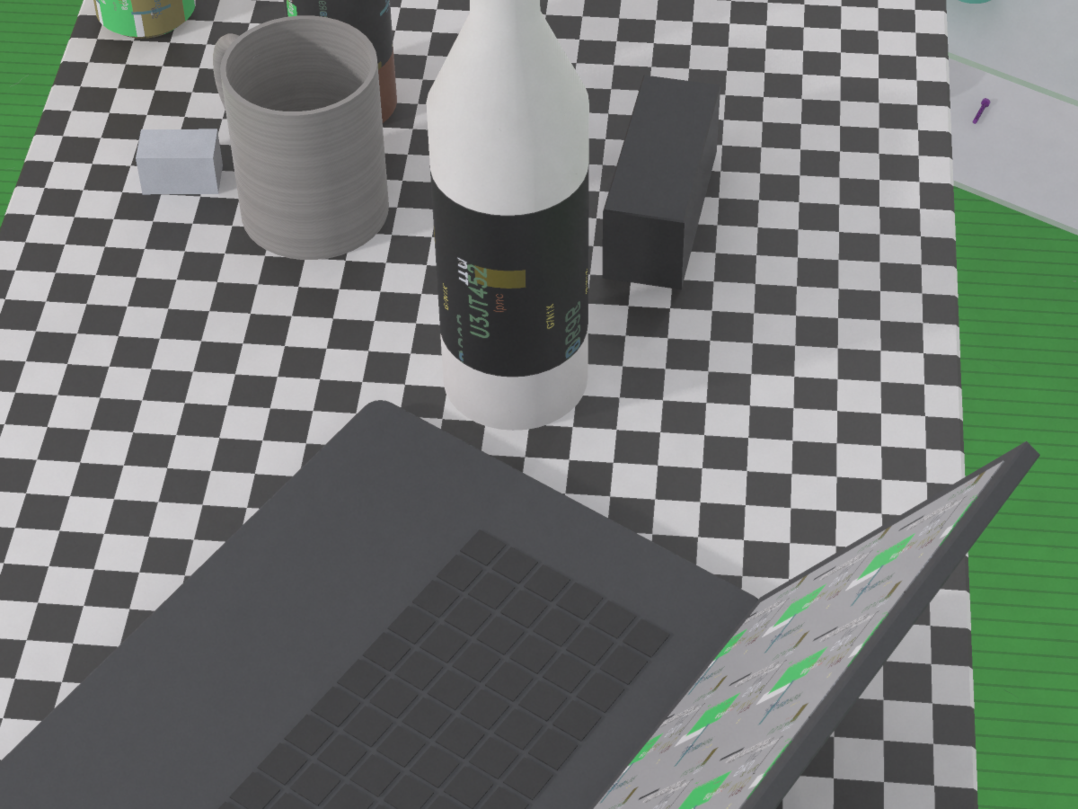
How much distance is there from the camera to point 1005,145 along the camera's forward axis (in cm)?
251.4

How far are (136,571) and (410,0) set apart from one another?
1.523 ft

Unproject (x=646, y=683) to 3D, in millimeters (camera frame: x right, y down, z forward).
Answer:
(50, 129, 1069)

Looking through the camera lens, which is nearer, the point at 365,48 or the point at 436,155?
the point at 436,155

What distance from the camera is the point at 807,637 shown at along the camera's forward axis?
950 mm

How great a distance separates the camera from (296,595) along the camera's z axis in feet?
3.63

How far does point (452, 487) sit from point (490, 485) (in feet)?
0.06

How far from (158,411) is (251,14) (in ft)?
1.09

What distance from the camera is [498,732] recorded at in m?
1.05

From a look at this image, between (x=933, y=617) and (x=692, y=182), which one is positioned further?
(x=692, y=182)

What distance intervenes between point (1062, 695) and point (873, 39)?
82.8 centimetres

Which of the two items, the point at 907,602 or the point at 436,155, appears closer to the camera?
the point at 907,602

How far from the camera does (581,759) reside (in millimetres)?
1042

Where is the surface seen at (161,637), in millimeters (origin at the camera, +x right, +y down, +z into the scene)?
(-178, 110, 1090)

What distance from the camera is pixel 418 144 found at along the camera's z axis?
4.411ft

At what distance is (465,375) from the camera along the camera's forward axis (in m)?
1.18

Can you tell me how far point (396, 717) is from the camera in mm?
1057
